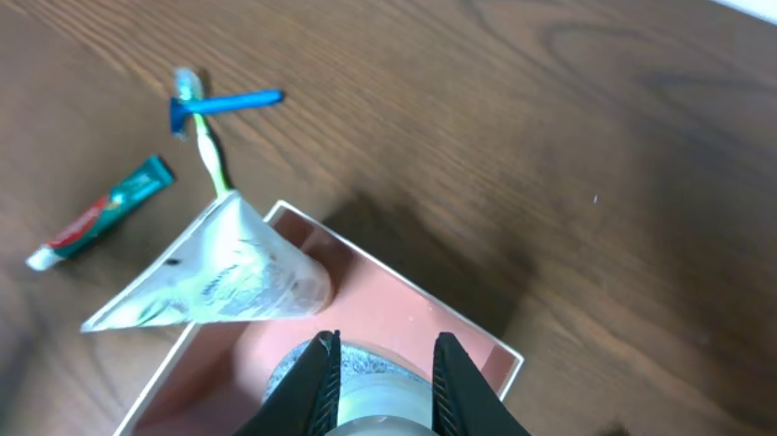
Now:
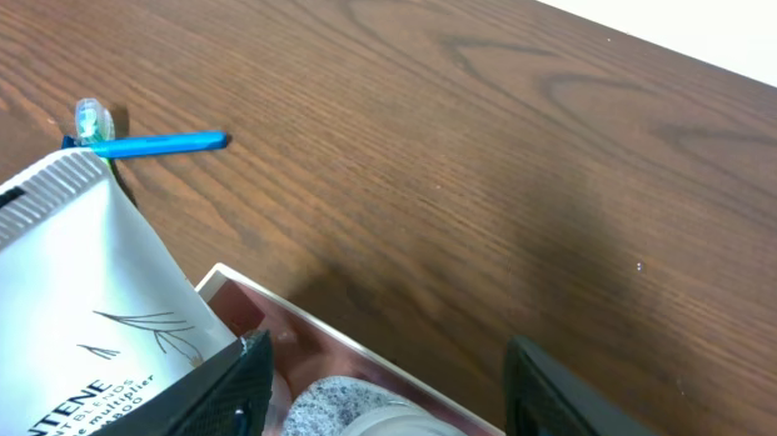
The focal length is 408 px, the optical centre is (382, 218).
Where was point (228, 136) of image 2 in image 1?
[283, 93]
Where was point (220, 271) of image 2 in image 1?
[283, 205]
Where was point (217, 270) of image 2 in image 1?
[280, 205]
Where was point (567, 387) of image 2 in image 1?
on the gripper
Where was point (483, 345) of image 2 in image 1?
[463, 252]
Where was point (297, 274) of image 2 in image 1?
[334, 199]
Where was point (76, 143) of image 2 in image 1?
[180, 102]
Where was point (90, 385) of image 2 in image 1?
[234, 261]
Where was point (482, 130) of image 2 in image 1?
[484, 82]
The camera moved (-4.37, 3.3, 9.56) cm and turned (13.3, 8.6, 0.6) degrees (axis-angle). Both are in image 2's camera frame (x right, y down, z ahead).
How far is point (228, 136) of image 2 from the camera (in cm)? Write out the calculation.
Same point in image 1: (283, 93)
Lens distortion: small
Without the rotation = (283, 93) rotated by (-13.3, -8.6, -0.6) degrees = (220, 189)
Disparity in y = 189 - 136 = 53 px
Pixels from centre = 189 - 218 = -29 px
Depth = (focal length * move down - pixels from centre * move ahead) / disparity = (408 * 3.3 - (-29) * 9.56) / 53 = (1346.4 - (-277.24)) / 53 = 1623.64 / 53 = 30.6 cm
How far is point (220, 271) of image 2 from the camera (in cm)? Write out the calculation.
Same point in image 1: (283, 205)
Lens distortion: small
Without the rotation = (283, 205) rotated by (-13.3, -8.6, -0.6) degrees = (212, 304)
Disparity in y = 304 - 271 = 33 px
Pixels from centre = 304 - 218 = 86 px
Depth = (focal length * move down - pixels from centre * move ahead) / disparity = (408 * 3.3 - 86 * 9.56) / 33 = (1346.4 - 822.16) / 33 = 524.24 / 33 = 15.9 cm
